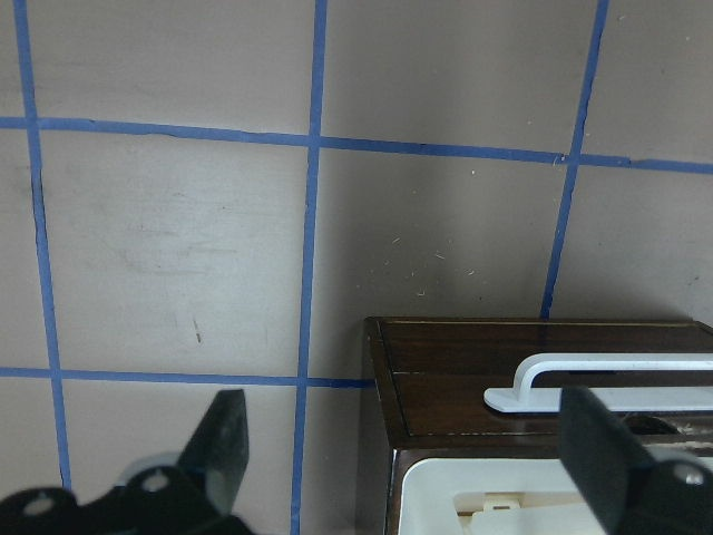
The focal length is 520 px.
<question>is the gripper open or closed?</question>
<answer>open</answer>
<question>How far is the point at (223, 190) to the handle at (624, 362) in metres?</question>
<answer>Best guess: 0.348 m.</answer>
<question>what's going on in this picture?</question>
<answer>a robot gripper is over a pale tiled surface marked with a grid of tape, next to a dark wooden box-like piece with a white handle on top and a white part at the front.</answer>
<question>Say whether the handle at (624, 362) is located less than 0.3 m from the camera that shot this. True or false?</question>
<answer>false</answer>
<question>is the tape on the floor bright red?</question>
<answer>no, it's blue</answer>
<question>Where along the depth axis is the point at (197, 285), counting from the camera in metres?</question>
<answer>0.478 m from the camera.</answer>
